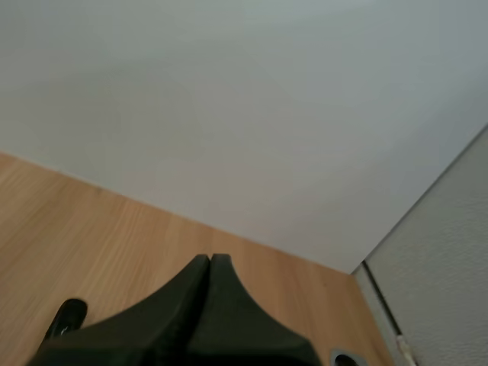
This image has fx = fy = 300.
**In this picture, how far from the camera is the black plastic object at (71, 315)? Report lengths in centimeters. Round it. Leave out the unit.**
31

